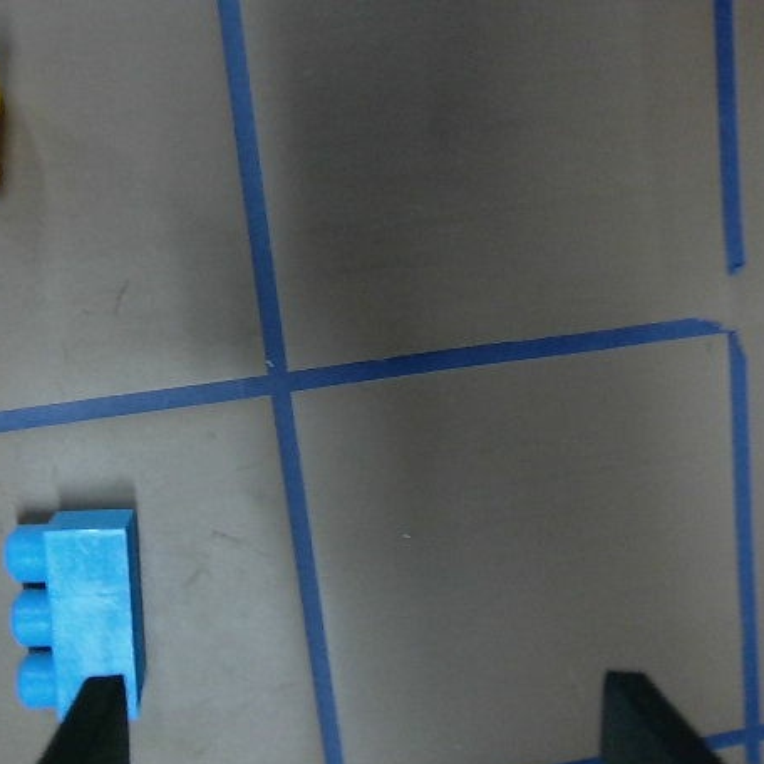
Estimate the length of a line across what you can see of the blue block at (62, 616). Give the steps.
Actual span ~ 6.0 cm
Opposite edges: (12, 620), (141, 612)
Apparent span = sqrt((141 - 12)**2 + (620 - 612)**2) = 129 px
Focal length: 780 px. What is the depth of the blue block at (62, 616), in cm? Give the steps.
Depth = focal length * actual span / apparent span = 780 * 6.0 / 129 = 36.3 cm
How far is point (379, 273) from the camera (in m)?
0.38
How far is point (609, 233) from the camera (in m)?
0.39
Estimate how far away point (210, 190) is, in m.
0.37
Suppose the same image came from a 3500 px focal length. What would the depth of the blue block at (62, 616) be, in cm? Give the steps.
Depth = focal length * actual span / apparent span = 3500 * 6.0 / 129 = 162.8 cm
